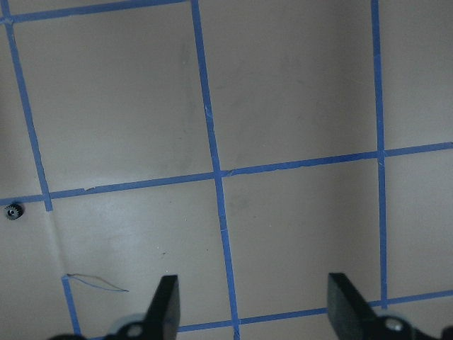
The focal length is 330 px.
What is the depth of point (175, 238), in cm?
48.9
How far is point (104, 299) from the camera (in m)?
0.504
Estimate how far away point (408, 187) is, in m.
0.487
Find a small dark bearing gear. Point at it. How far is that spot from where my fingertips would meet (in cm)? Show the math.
Where the fingertips would meet: pixel (252, 288), depth ≈ 16.0 cm
Small dark bearing gear: pixel (13, 212), depth ≈ 46.8 cm
Forward = object depth - fingertip depth = 46.8 - 16.0 = 30.8 cm
Right of the fingertips ≈ -31.8 cm
Down from the fingertips ≈ 0.2 cm
Straight-line distance = √(forward² + right² + down²) = √(30.8² + (-31.8)² + 0.2²) = 44.3 cm
